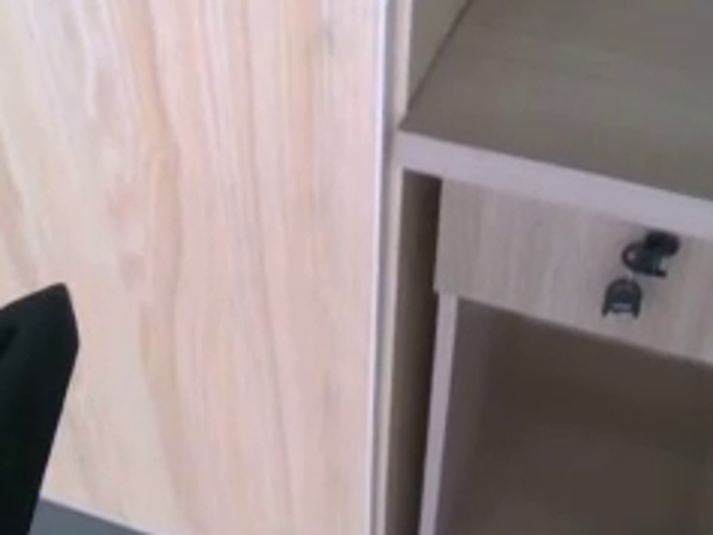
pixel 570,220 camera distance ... 60 cm
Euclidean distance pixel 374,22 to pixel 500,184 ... 12 cm
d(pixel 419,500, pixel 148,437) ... 26 cm
